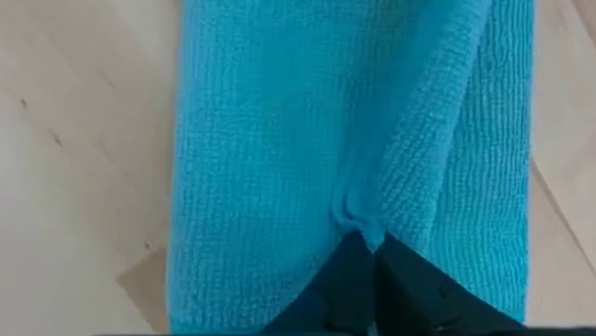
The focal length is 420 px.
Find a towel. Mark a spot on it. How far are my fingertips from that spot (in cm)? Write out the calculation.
Where the fingertips would meet: at (365, 246), depth ≈ 10.9 cm
Towel: at (351, 128), depth ≈ 12.9 cm
Ahead = object depth - fingertip depth = 12.9 - 10.9 = 2.0 cm
Right of the fingertips ≈ -0.2 cm
Down from the fingertips ≈ -3.3 cm
Straight-line distance = √(ahead² + right² + down²) = √(2.0² + (-0.2)² + (-3.3)²) = 3.9 cm
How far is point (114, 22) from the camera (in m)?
0.12
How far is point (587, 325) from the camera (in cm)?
15.8
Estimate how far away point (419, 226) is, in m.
0.12
